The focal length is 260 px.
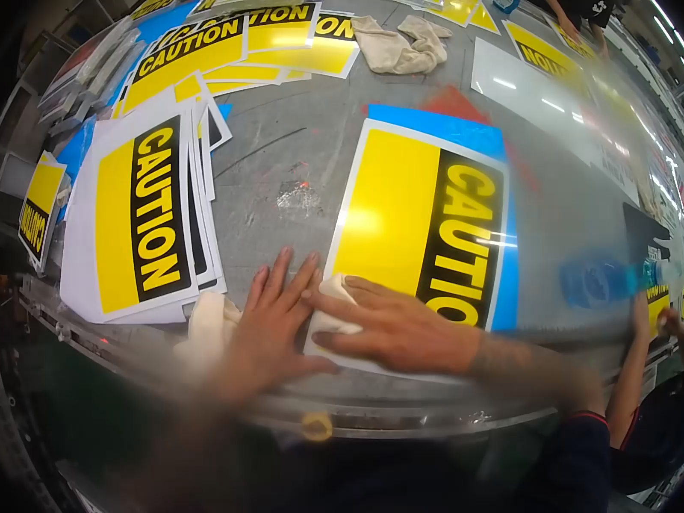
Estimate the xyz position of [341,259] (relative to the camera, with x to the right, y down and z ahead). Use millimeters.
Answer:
(0, 4, 338)

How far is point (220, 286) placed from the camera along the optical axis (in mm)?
334

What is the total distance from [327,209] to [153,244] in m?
0.285

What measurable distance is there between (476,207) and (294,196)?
0.264 m

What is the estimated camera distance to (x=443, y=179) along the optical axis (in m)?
0.352

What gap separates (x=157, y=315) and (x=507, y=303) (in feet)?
1.756

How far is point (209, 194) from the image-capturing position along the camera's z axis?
353 mm

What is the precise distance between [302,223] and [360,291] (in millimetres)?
123

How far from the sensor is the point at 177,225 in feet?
1.127

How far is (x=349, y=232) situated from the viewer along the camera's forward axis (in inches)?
13.44

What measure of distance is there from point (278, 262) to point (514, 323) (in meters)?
0.358

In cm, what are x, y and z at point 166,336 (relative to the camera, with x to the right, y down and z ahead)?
(-27.4, 12.3, 32.8)

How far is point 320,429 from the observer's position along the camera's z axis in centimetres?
26.3

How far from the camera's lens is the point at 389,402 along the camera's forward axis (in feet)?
1.016

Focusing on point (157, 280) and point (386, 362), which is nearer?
point (386, 362)

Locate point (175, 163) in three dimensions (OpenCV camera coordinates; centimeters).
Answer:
(-28.0, -15.7, 35.5)

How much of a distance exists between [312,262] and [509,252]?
291 millimetres

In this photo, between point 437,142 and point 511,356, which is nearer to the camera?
point 511,356

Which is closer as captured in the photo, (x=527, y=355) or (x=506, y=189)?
(x=527, y=355)

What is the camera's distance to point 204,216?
34.8 cm

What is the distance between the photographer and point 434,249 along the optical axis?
1.111ft
